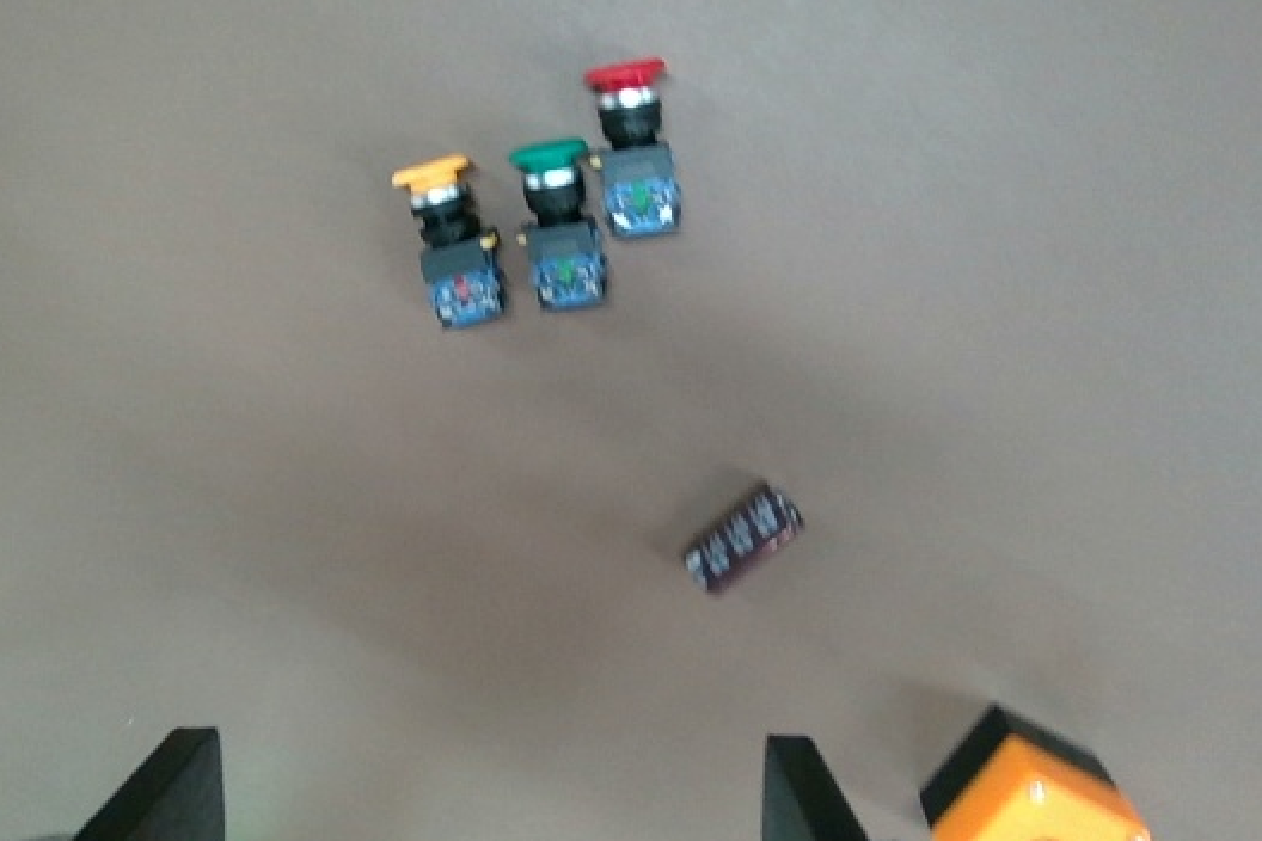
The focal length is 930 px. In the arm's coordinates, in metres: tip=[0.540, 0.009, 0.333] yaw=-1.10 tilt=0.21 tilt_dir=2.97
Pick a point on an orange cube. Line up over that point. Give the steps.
Orange cube: pixel (1036, 825)
Going straight down, the gripper lands at: (617, 354)
Gap right in the image ≈ 0.221 m
Gap up in the image ≈ -0.230 m
Image right, in the arm's axes = (cos(yaw), sin(yaw)) = (cos(-1.10), sin(-1.10)) = (0.454, -0.891)
Image up, in the arm's axes = (-sin(yaw), cos(yaw)) = (0.891, 0.454)
Move = gap right × image right + gap up × image up = 0.221 × (0.454, -0.891) + (-0.230) × (0.891, 0.454) = (-0.105, -0.301) m
New position = tip + move = (0.540, 0.009) + (-0.105, -0.301) = (0.435, -0.292) m
Distance to move = √((-0.105)² + (-0.301)²) = 0.319 m
Already lined up (within 0.02 m)? 0.319 ≥ 0.02, so no
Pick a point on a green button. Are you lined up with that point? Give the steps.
Green button: pixel (558, 230)
Going straight down, the gripper lands at: (617, 354)
Gap right in the image ≈ -0.027 m
Gap up in the image ≈ 0.066 m
Image right, in the arm's axes = (cos(yaw), sin(yaw)) = (cos(-1.10), sin(-1.10)) = (0.454, -0.891)
Image up, in the arm's axes = (-sin(yaw), cos(yaw)) = (0.891, 0.454)
Move = gap right × image right + gap up × image up = -0.027 × (0.454, -0.891) + 0.066 × (0.891, 0.454) = (0.047, 0.054) m
New position = tip + move = (0.540, 0.009) + (0.047, 0.054) = (0.587, 0.063) m
Distance to move = √(0.047² + 0.054²) = 0.072 m
Lined up (within 0.02 m)? 0.072 ≥ 0.02, so no
